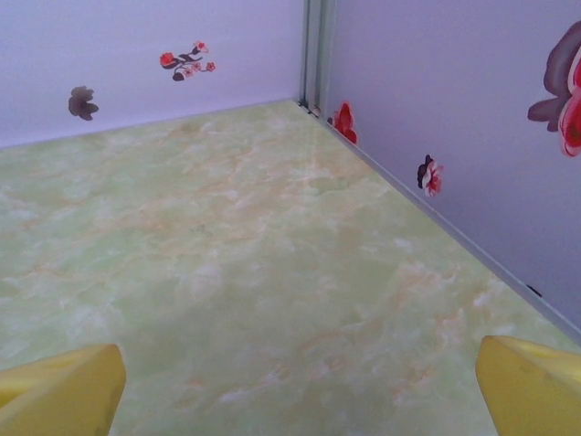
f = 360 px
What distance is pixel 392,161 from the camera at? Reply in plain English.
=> 44.6cm, roughly.
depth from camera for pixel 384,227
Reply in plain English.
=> 30.4cm or so.
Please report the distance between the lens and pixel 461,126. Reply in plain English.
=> Maybe 34.1cm.
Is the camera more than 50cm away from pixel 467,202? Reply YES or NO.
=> NO
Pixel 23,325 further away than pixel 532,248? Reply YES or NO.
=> NO
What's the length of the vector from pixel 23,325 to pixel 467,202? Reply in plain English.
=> Roughly 38.2cm in a straight line.
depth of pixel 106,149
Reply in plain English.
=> About 39.4cm.
